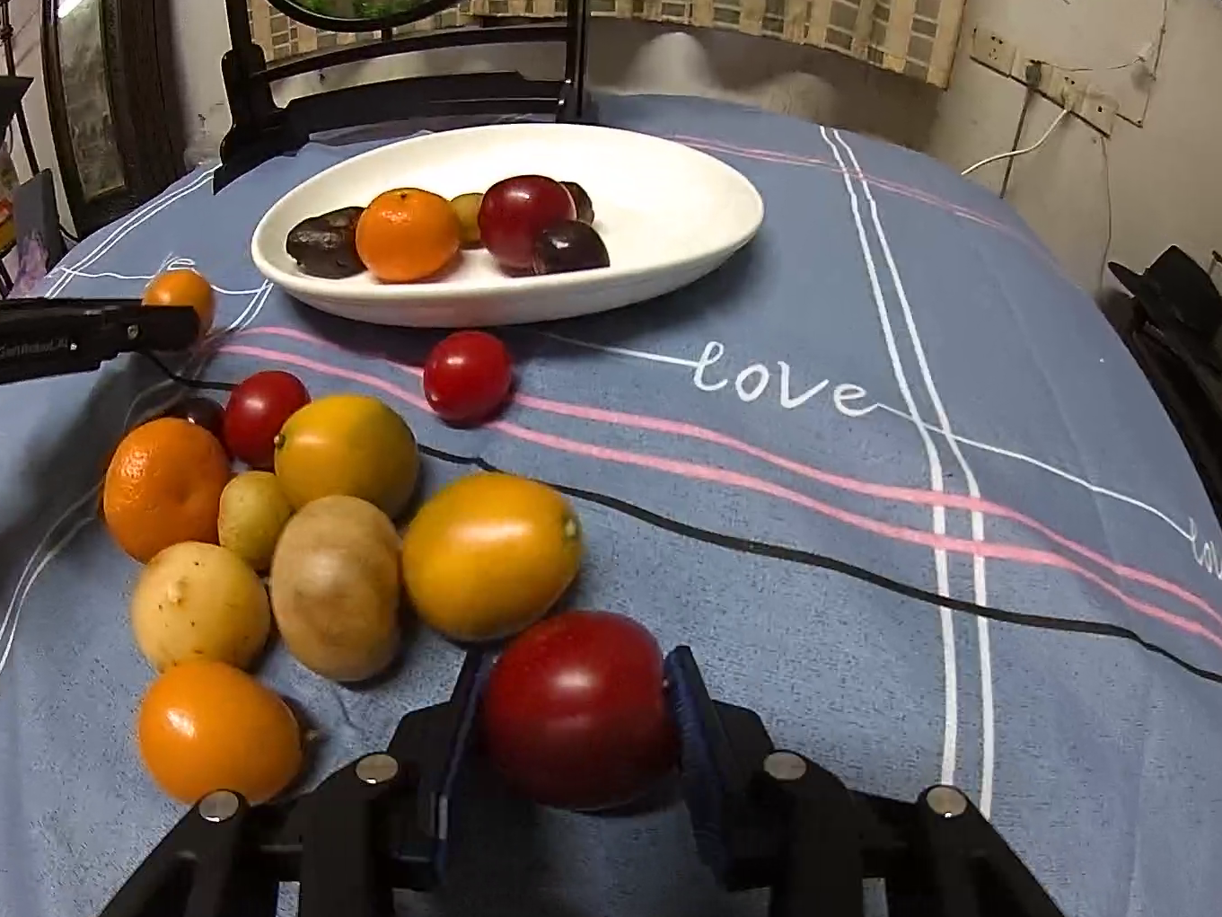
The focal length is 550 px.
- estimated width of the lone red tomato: 1.2 inches
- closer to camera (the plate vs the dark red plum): The dark red plum
